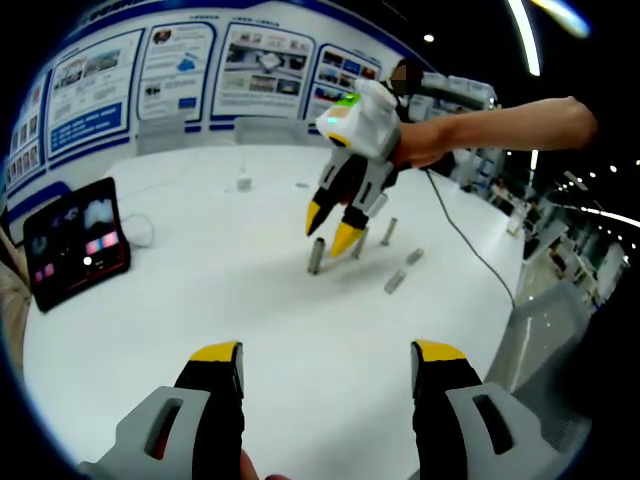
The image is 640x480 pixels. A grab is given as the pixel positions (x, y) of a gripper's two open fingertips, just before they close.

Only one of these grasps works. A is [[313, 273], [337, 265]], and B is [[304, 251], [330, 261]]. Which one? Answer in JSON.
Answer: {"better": "B", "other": "misses"}

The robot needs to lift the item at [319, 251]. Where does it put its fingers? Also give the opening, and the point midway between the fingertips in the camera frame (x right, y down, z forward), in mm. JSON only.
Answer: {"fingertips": [[304, 261], [327, 255]], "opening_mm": 39, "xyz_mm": [-10, 18, 290]}

